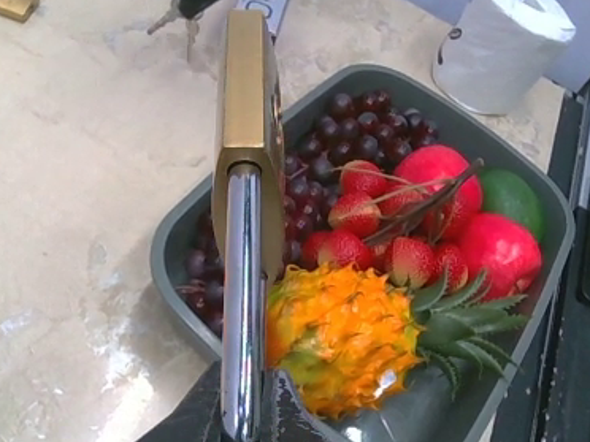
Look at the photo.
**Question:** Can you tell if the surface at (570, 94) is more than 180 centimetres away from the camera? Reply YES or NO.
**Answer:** NO

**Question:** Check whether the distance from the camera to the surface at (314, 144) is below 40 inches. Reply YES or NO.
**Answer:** YES

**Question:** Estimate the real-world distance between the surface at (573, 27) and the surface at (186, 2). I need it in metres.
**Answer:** roughly 0.405 metres

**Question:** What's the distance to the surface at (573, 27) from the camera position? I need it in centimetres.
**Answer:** roughly 66.1 centimetres

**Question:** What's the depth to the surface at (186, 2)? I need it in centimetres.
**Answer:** roughly 50.9 centimetres

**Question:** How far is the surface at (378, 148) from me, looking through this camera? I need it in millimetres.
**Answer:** roughly 550 millimetres

